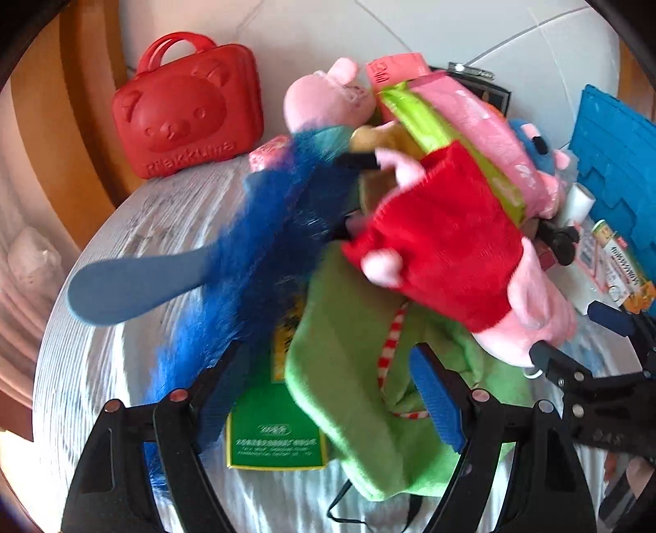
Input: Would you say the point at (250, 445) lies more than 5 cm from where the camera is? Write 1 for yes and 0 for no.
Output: 1
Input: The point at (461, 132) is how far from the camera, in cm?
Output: 16.6 cm
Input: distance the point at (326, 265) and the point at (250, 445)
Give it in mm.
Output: 113 mm
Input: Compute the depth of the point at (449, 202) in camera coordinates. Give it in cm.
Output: 11.1 cm
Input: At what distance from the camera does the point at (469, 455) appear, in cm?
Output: 4.5 cm
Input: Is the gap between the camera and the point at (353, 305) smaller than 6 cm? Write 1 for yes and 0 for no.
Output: 0
